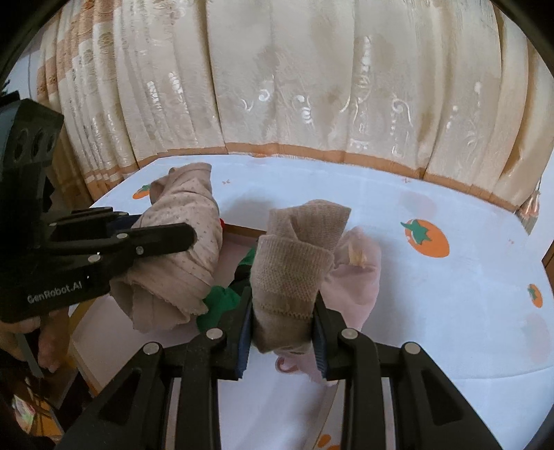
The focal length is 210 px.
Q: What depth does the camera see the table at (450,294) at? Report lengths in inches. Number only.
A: 7
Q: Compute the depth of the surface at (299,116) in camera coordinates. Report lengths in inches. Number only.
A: 16
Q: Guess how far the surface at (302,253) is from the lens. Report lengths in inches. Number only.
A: 4
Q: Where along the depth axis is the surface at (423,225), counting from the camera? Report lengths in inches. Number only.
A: 11
